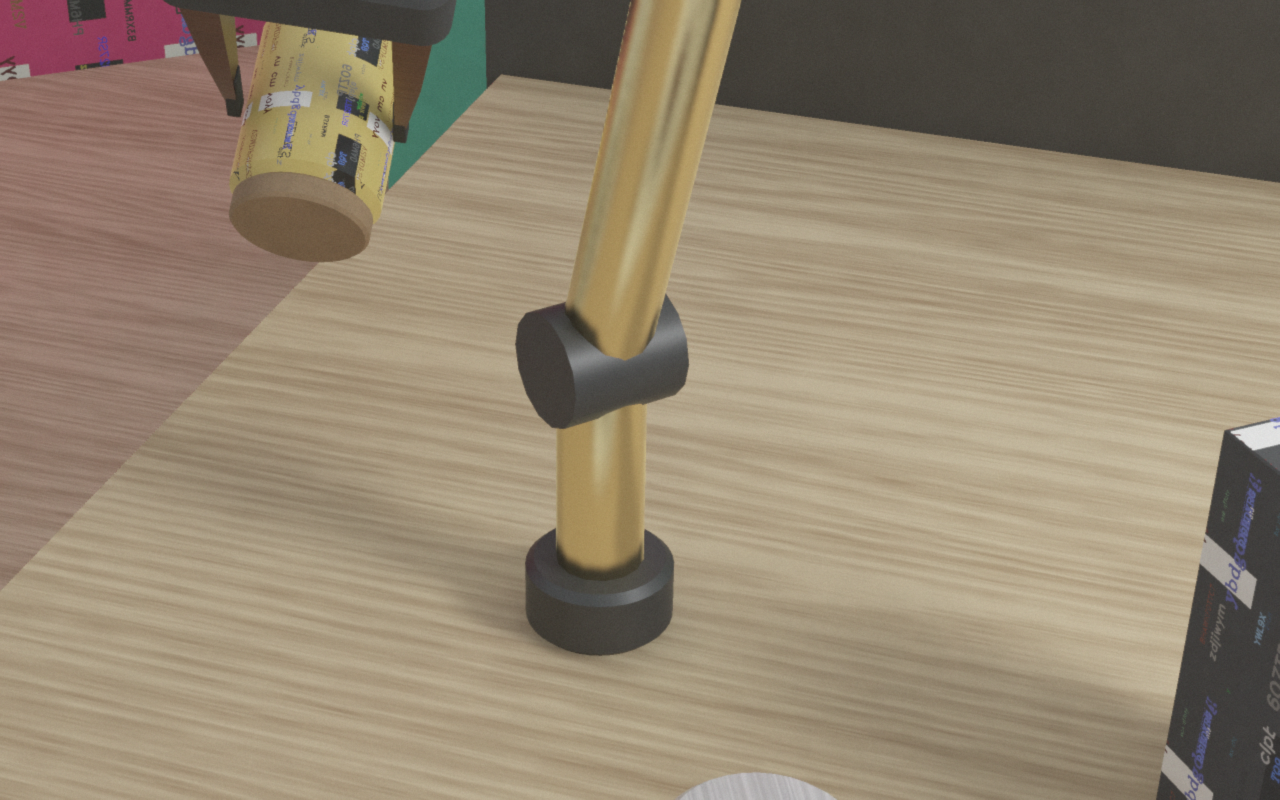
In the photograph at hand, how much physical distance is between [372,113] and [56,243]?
187.1cm

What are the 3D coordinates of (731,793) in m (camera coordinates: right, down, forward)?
(0.032, 0.138, 0.753)

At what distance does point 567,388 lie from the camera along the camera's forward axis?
3.026ft

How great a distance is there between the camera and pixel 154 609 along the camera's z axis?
3.354 ft

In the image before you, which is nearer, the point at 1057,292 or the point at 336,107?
the point at 336,107

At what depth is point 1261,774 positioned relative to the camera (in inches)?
33.03

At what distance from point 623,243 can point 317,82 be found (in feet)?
1.083

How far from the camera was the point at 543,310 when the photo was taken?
3.058 feet

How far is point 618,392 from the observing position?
931mm

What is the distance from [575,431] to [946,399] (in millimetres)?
321

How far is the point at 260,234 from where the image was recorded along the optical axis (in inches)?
45.77

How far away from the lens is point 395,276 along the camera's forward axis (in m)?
1.316

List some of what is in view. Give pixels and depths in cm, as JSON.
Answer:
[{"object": "jar", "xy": [314, 144], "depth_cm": 112.8}]

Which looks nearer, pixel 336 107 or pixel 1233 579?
pixel 1233 579

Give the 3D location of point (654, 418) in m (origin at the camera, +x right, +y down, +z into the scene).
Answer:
(0.008, 0.010, 1.179)

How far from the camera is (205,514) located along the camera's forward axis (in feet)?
3.582

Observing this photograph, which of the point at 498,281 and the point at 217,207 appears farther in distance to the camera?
the point at 217,207

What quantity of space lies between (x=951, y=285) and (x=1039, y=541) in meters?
0.274
